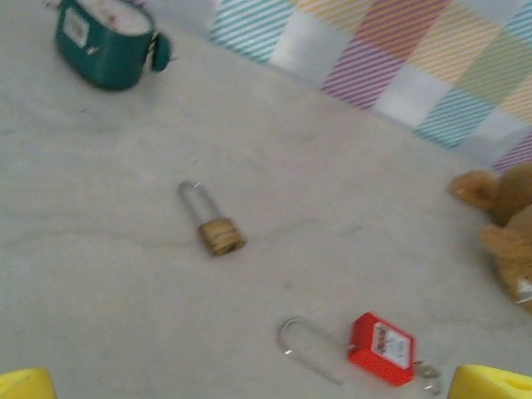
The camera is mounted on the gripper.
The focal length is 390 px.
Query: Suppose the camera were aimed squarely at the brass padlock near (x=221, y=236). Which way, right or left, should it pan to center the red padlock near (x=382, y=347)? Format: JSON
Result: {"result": "right"}
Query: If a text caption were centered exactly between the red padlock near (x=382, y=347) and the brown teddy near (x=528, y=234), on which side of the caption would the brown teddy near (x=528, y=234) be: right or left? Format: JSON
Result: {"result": "right"}
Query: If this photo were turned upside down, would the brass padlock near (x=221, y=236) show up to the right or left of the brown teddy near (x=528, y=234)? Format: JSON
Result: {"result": "right"}
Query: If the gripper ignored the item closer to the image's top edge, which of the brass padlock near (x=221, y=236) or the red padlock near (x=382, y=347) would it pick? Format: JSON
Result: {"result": "the red padlock"}
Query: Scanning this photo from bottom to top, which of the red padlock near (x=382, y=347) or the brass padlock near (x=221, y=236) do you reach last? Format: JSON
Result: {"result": "the brass padlock"}
